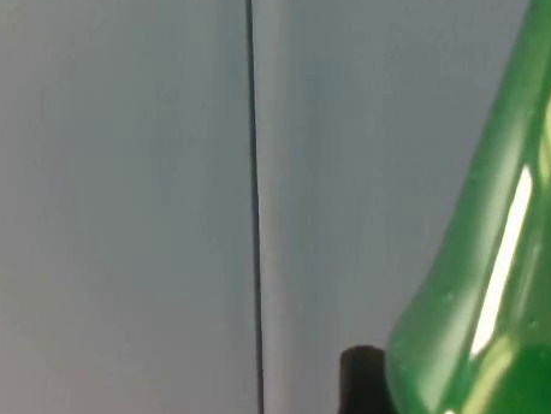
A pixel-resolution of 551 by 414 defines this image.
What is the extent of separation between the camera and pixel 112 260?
1.201 feet

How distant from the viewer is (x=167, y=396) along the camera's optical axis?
1.200ft

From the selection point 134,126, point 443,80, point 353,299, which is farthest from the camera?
point 134,126

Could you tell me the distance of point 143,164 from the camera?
1.148 ft

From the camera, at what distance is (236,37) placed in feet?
1.06

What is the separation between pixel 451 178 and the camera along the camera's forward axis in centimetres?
29.5

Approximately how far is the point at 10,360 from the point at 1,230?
0.238 ft

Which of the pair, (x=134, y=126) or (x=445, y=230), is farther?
(x=134, y=126)

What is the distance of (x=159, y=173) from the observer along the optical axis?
0.35m

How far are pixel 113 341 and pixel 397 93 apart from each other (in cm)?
19.0

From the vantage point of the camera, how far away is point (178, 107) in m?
0.34

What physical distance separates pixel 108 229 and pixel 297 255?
101 mm

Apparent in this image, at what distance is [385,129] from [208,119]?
0.271 feet

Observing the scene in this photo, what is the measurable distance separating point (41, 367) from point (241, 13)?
217 mm

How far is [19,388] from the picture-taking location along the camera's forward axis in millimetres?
403

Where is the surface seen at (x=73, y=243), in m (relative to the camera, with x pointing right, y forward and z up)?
(-0.103, 0.374, -0.019)

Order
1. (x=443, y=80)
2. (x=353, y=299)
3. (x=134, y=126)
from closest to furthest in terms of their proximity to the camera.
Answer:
1. (x=443, y=80)
2. (x=353, y=299)
3. (x=134, y=126)

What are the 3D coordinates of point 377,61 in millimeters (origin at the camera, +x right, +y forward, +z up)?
(41, 299, 59)

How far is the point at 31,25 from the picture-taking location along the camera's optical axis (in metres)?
0.36

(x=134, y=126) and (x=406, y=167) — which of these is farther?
(x=134, y=126)

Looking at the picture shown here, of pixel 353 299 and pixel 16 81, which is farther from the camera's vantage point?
pixel 16 81

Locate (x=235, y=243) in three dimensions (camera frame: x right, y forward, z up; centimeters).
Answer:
(-1.9, 33.8, -1.7)
